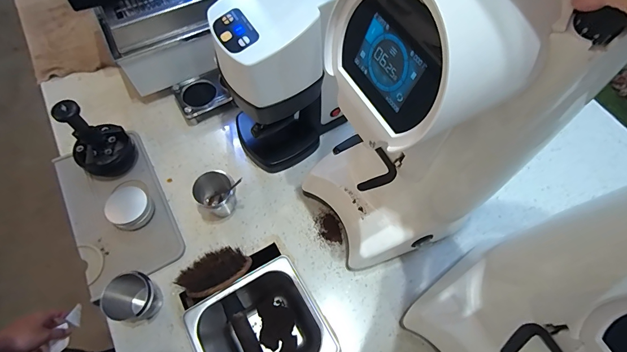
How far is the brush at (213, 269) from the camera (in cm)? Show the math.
Edge pixels: (185, 292), (242, 251)
True size parallel to the image plane ~ 9.9 cm
Size in pixels = sqrt((242 - 185)**2 + (292 - 251)**2) = 70 px
Focal length ~ 340 px
Depth = focal length * true size / size in pixels = 340 * 9.9 / 70 = 48.1 cm
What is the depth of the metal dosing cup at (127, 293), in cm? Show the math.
Edge pixels: (99, 300), (162, 300)
True size parallel to the image plane ~ 8.6 cm
Size in pixels = 162 - 99 = 63 px
Depth = focal length * true size / size in pixels = 340 * 8.6 / 63 = 46.4 cm
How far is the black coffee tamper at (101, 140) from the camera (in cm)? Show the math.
Edge pixels: (50, 110), (137, 158)
True size parallel to the image plane ~ 15.5 cm
Size in pixels = sqrt((137 - 50)**2 + (158 - 110)**2) = 99 px
Depth = focal length * true size / size in pixels = 340 * 15.5 / 99 = 53.2 cm
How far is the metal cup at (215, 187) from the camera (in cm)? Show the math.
Edge pixels: (218, 170), (218, 217)
True size parallel to the image plane ~ 7.5 cm
Size in pixels = 217 - 170 = 47 px
Depth = focal length * true size / size in pixels = 340 * 7.5 / 47 = 54.3 cm
